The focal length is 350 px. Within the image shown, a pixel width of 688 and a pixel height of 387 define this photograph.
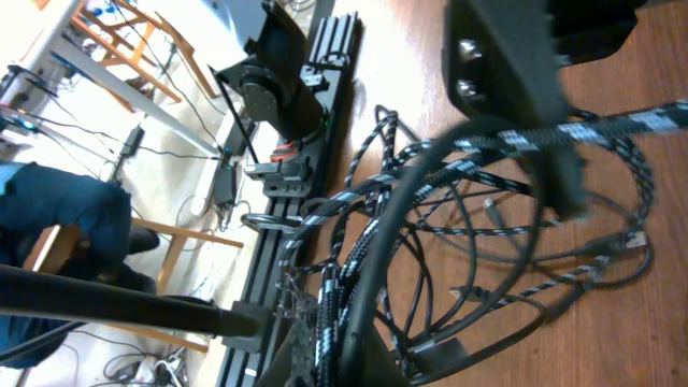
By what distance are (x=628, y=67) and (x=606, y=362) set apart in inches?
10.66

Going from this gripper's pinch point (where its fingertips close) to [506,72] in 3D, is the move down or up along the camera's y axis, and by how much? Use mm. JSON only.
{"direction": "up", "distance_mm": 69}

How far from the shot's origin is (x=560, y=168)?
0.10m

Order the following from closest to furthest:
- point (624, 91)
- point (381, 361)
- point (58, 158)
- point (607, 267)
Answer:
point (381, 361) → point (607, 267) → point (624, 91) → point (58, 158)

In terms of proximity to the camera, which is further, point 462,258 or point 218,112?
point 218,112

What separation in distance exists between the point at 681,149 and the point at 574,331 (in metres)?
0.18

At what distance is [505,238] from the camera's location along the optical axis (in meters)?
0.32

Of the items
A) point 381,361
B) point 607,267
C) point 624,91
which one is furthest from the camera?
point 624,91

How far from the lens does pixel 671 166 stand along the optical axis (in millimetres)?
286

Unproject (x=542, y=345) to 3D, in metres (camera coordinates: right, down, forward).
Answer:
(0.159, 0.121, 0.272)

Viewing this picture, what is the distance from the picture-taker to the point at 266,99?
34.7 cm

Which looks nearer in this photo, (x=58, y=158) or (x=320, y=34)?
(x=320, y=34)

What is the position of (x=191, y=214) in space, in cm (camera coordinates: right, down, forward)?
(-70.8, 10.5, 165.3)

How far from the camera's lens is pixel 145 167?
1975mm

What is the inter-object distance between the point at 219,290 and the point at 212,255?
0.551ft

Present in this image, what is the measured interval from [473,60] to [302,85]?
0.934 ft

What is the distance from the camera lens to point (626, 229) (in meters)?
0.28

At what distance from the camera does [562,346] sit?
0.27 metres

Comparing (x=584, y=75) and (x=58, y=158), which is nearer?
(x=584, y=75)

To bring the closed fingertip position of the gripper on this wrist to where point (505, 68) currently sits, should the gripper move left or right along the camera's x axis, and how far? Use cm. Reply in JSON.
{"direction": "right", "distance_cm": 4.7}

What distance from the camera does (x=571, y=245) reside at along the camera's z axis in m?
0.29

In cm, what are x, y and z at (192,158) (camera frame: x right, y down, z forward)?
(-77.5, -17.7, 182.3)

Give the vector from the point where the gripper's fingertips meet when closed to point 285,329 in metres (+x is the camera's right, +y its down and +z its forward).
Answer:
(-0.056, 0.104, 0.257)

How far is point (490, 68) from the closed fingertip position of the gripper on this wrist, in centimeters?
8.7

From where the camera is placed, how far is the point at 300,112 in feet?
1.26

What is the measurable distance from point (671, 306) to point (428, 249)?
180 mm

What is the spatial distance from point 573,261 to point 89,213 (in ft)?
3.37
